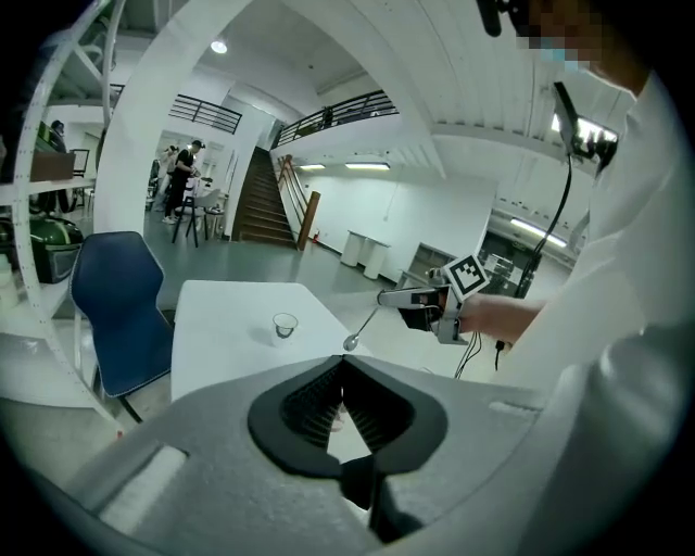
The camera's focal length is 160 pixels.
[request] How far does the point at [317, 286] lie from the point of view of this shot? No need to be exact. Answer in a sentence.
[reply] The camera sees the point at [317, 286] at a depth of 2.12 m.
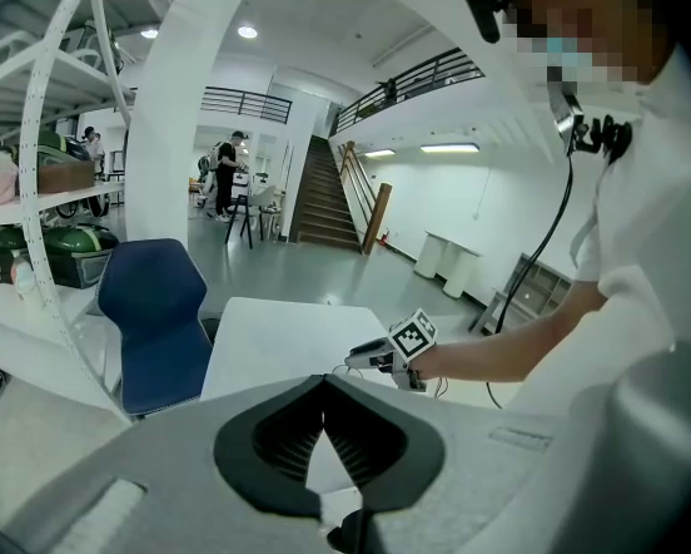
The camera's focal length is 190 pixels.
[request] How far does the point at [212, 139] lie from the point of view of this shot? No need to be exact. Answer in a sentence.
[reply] The camera sees the point at [212, 139] at a depth of 4.12 m.
